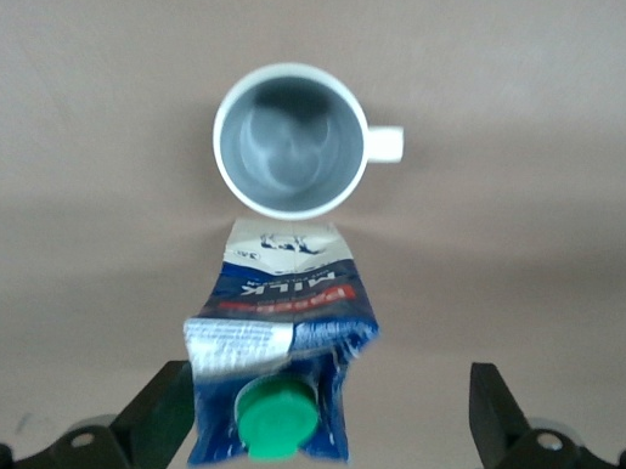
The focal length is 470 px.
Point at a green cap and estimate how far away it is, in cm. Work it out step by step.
Pixel: (277, 417)
Edge pixels: (277, 377), (277, 459)
Apparent size = 459 - 377 = 82 px
Actual size ≈ 2.8 cm
Depth = focal length · actual size / apparent size = 470 · 2.8 / 82 = 16.0 cm
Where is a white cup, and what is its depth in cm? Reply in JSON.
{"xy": [293, 140], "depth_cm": 33.6}
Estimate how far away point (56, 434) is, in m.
0.350
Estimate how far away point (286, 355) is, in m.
0.163
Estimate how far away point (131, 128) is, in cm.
32.2
